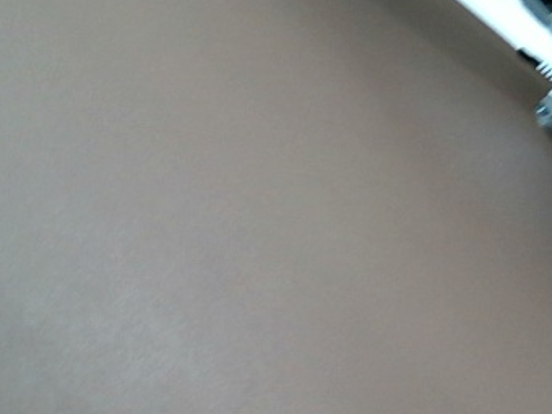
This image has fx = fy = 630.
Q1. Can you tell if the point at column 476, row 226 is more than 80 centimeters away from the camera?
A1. No

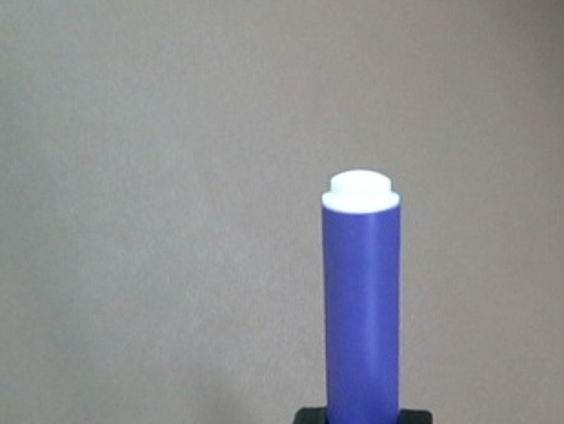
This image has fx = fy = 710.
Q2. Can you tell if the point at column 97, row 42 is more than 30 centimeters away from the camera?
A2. Yes

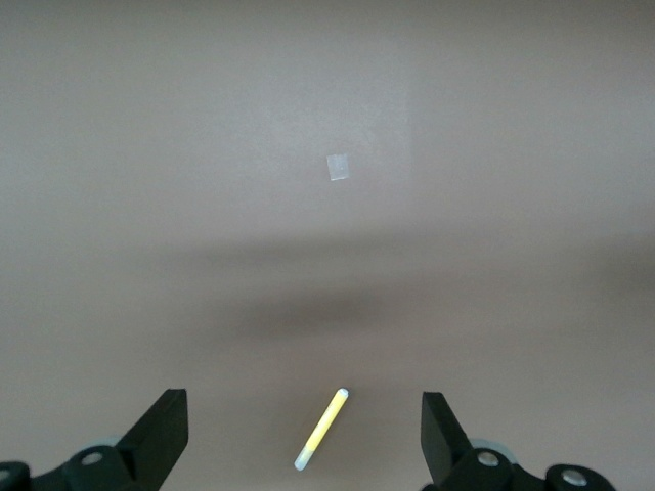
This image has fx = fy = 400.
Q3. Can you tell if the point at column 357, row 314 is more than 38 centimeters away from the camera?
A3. Yes

